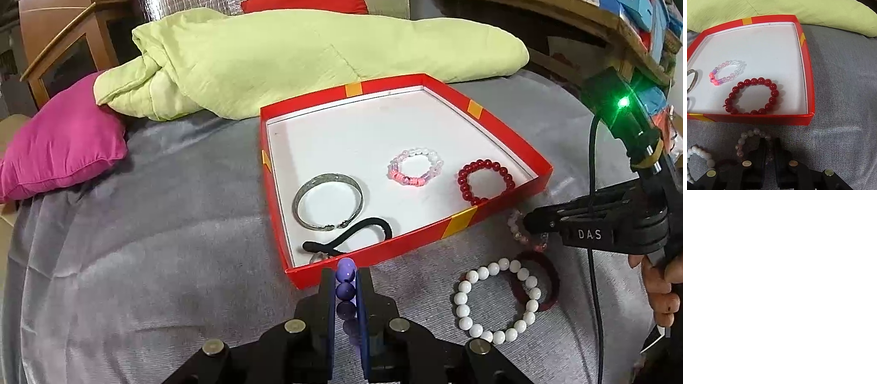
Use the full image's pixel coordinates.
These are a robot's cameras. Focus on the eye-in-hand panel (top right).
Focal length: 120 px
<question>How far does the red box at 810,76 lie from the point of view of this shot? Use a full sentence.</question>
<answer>From the viewpoint of this photo, the red box at 810,76 is 12.7 cm away.</answer>
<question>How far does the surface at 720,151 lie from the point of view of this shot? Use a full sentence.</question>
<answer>From the viewpoint of this photo, the surface at 720,151 is 11.0 cm away.</answer>
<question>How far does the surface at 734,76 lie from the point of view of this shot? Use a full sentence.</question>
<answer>From the viewpoint of this photo, the surface at 734,76 is 16.4 cm away.</answer>
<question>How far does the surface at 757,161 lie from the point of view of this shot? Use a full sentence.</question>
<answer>From the viewpoint of this photo, the surface at 757,161 is 7.7 cm away.</answer>
